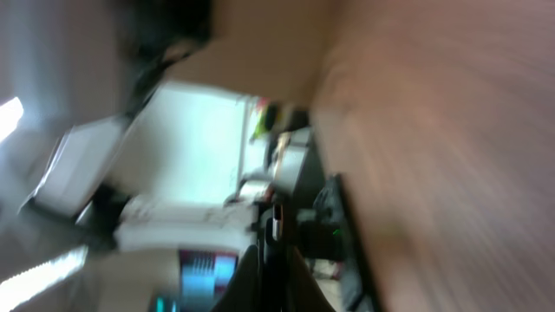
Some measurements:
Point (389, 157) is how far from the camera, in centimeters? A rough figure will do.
About 38 centimeters.
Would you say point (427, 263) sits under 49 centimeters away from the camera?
Yes.
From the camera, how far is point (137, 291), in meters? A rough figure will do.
About 3.86 meters.
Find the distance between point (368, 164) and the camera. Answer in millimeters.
About 451 millimeters.
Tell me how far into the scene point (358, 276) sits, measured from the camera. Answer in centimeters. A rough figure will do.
About 39 centimeters.
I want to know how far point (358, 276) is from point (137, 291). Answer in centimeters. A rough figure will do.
About 437 centimeters.
